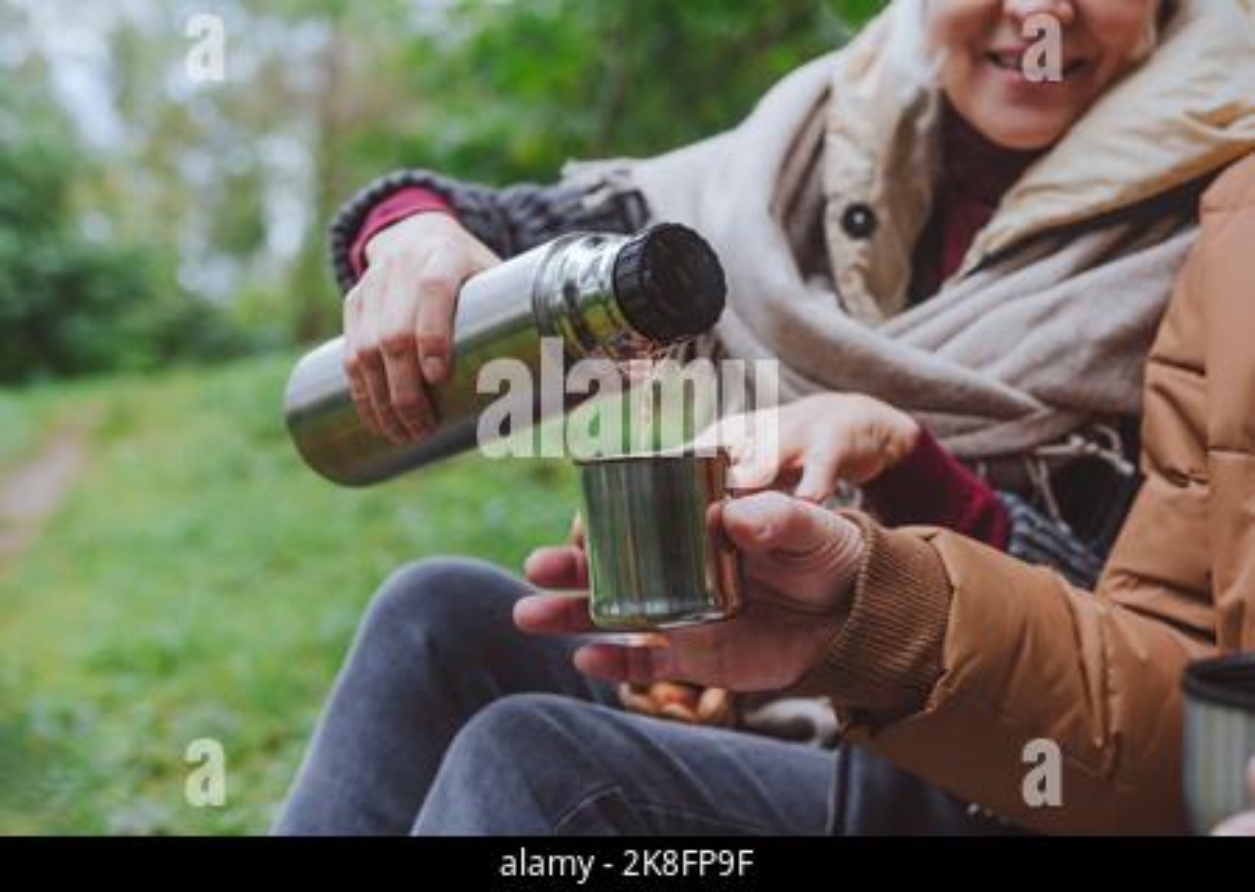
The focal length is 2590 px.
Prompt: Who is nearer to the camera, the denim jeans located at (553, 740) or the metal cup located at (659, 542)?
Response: metal cup

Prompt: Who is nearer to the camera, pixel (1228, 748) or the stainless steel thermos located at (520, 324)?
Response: pixel (1228, 748)

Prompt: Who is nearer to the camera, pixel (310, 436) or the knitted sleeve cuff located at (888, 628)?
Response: knitted sleeve cuff located at (888, 628)

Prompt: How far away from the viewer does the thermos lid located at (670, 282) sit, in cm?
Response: 124.5

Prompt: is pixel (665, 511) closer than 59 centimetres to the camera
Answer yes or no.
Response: No.

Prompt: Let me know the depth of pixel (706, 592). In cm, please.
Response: 121.9

